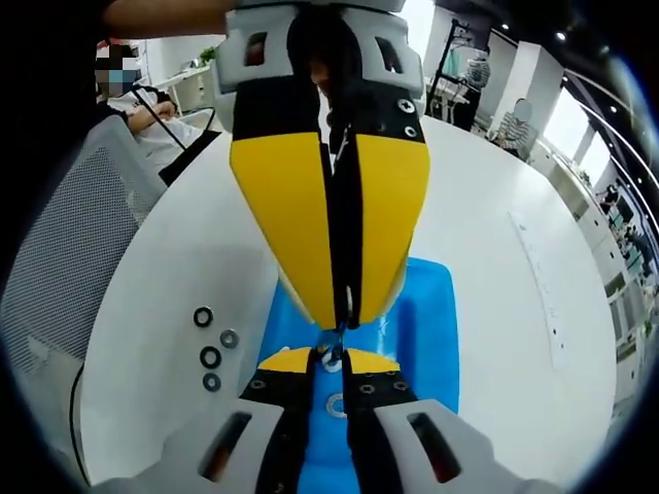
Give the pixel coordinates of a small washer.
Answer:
[332,360]

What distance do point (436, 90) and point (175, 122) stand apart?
1964 millimetres

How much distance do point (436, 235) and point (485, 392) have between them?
0.191 m

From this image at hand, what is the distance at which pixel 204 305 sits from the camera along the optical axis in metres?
0.165

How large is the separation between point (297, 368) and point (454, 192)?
1.131 ft

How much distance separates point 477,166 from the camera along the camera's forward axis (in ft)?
1.305

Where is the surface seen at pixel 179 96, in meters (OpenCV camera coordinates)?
(-2.111, -2.177, 1.888)

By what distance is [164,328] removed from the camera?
0.473ft

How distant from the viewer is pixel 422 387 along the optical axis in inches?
5.11

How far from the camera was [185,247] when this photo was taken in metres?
0.195

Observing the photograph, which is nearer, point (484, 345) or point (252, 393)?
point (252, 393)

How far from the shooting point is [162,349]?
0.133 meters

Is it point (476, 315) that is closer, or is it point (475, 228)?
point (476, 315)

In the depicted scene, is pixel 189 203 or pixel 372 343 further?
pixel 189 203

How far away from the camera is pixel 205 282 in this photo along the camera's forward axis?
177mm

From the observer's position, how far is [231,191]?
0.819 ft

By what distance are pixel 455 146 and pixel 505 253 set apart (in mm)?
341

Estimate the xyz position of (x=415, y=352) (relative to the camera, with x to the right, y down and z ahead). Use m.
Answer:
(0.069, 0.082, 0.155)
